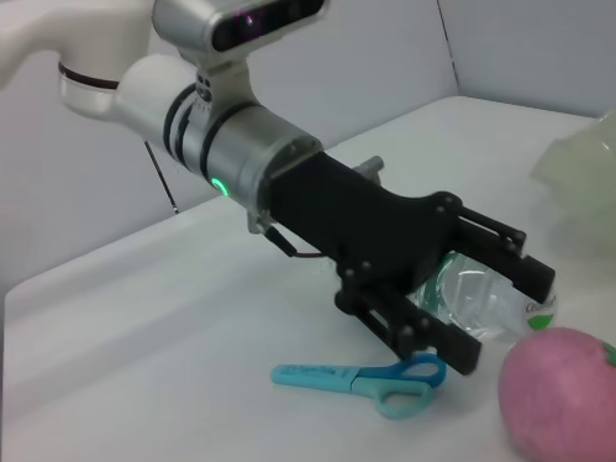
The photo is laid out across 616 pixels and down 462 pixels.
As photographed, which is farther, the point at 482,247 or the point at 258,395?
the point at 258,395

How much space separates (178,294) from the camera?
0.680 meters

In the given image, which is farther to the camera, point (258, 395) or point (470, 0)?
point (470, 0)

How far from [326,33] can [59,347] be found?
47.0cm

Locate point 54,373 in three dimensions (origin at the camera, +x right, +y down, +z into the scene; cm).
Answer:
(-20.5, 11.6, 61.5)

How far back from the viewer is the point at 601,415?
1.051ft

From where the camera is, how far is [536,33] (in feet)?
2.519

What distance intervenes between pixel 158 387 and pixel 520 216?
310 millimetres

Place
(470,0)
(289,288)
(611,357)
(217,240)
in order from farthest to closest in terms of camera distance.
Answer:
(470,0) > (217,240) > (289,288) > (611,357)

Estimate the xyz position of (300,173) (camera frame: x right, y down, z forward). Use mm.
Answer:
(-4, -32, 414)

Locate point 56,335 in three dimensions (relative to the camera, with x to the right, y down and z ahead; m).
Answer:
(-0.226, 0.094, 0.682)

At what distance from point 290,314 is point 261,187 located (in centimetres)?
18.6

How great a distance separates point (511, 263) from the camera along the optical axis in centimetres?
39.4

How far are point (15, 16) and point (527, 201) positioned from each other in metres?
0.409

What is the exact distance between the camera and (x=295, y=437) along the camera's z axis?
0.435m

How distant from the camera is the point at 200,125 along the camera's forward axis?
437 mm

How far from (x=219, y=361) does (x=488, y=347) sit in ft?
0.653

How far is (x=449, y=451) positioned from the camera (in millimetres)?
383

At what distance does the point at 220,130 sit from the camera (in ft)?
1.416

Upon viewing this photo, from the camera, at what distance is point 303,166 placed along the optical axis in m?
0.417

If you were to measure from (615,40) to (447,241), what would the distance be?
1.257 ft

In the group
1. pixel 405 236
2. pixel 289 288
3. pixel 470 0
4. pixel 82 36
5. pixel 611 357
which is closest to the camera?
pixel 611 357

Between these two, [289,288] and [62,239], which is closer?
[289,288]
